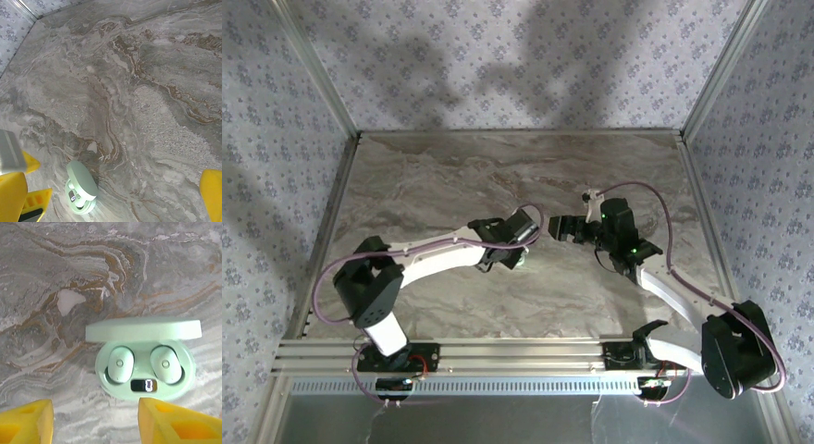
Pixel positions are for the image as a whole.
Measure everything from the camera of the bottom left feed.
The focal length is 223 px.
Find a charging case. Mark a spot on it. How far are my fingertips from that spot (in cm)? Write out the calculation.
Where the fingertips would meet: at (94, 410), depth ≈ 9.3 cm
Charging case: at (145, 381), depth ≈ 13.3 cm
Forward = object depth − fingertip depth = 13.3 − 9.3 = 4.0 cm
Right of the fingertips ≈ 3.1 cm
Down from the fingertips ≈ -0.2 cm
Straight-line distance = √(forward² + right² + down²) = √(4.0² + 3.1² + (-0.2)²) = 5.1 cm
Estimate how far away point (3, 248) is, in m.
0.176
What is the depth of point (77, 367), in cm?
16.3
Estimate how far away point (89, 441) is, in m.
0.162
